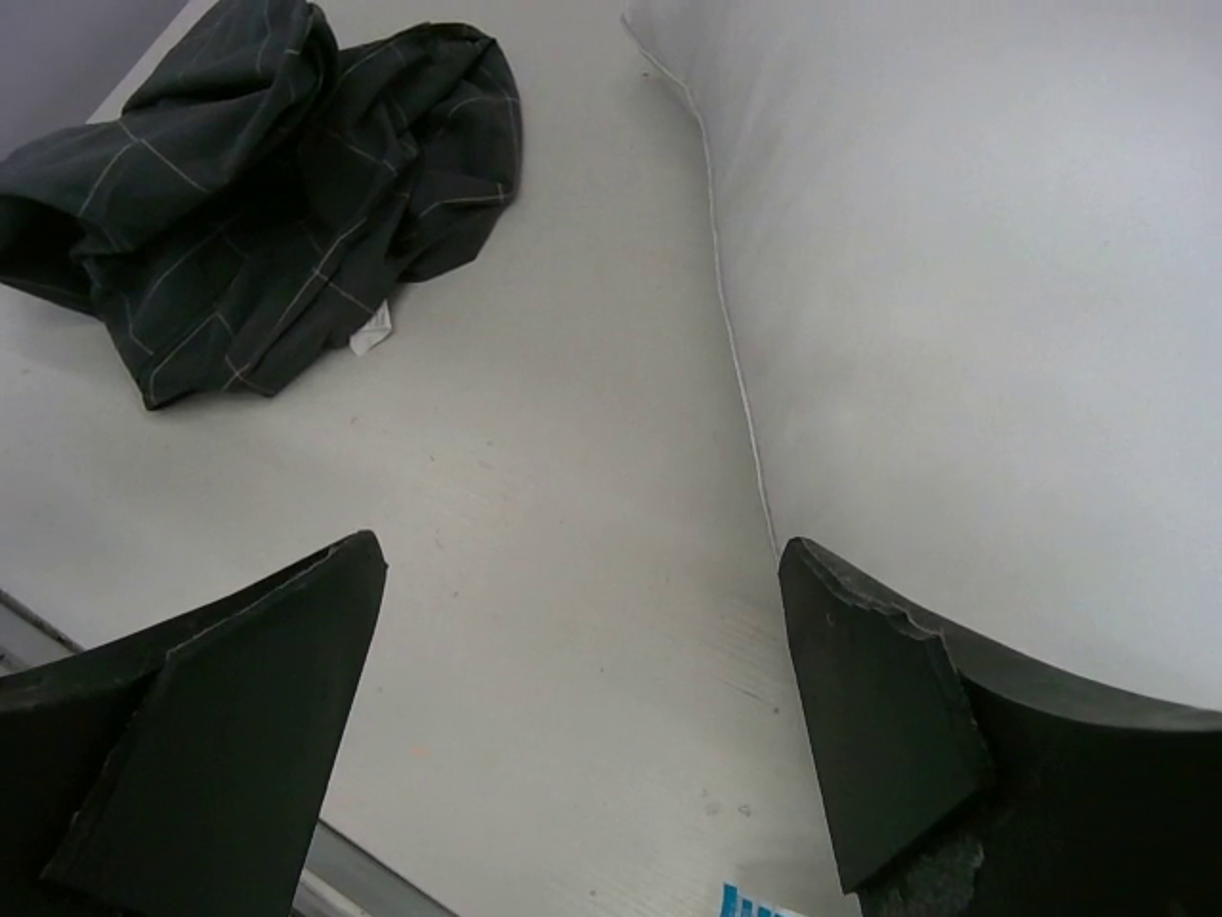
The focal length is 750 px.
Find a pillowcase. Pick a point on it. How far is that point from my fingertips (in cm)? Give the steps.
Where the fingertips would meet: at (579, 553), depth ≈ 14.9 cm
Pillowcase: at (268, 182), depth ≈ 52.7 cm
Ahead = object depth - fingertip depth = 52.7 - 14.9 = 37.8 cm
Right of the fingertips ≈ -23.8 cm
Down from the fingertips ≈ -22.1 cm
Straight-line distance = √(ahead² + right² + down²) = √(37.8² + (-23.8)² + (-22.1)²) = 49.8 cm
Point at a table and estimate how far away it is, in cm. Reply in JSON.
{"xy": [554, 440], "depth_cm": 44.8}
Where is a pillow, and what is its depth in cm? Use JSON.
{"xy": [955, 287], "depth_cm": 22.3}
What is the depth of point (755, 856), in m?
0.338
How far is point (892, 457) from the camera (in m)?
0.226
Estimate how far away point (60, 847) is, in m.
0.064
